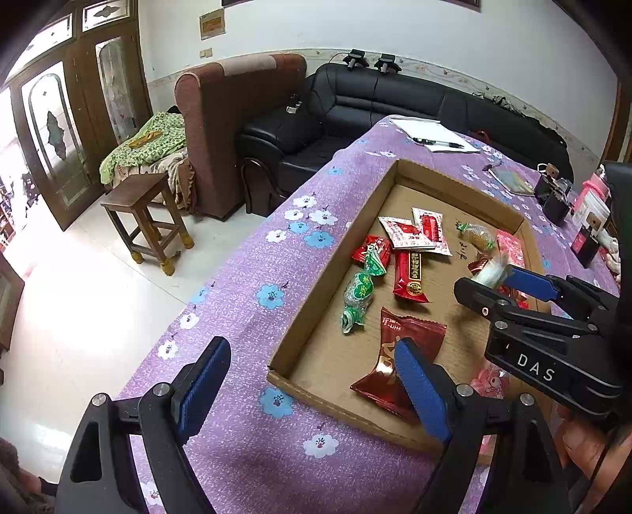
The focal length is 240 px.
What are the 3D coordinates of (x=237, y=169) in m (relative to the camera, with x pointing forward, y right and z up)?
(1.239, -0.422, 0.579)

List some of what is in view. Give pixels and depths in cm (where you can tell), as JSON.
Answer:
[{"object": "purple flowered tablecloth", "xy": [252, 277], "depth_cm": 19.7}, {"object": "dark red packet", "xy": [417, 334]}]

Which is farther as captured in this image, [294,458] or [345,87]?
[345,87]

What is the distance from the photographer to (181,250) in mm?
1253

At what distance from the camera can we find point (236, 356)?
15.5 centimetres

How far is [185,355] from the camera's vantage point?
152 millimetres

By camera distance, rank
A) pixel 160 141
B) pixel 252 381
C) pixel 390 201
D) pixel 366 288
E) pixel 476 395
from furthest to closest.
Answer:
pixel 160 141
pixel 390 201
pixel 366 288
pixel 252 381
pixel 476 395

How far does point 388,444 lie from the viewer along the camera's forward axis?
0.401 ft

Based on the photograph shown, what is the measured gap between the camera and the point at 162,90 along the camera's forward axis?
1783mm

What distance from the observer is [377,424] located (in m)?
0.130

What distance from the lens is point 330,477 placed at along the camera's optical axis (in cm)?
10.9

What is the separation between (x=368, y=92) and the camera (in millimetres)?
1101

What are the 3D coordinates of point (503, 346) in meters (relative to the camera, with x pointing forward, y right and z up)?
(0.084, 0.090, -0.035)

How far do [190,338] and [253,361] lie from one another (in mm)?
53

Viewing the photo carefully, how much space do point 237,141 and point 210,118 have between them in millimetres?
229

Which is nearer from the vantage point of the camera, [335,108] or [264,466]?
[264,466]

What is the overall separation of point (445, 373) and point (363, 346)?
8.9cm

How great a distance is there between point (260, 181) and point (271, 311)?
1208 millimetres
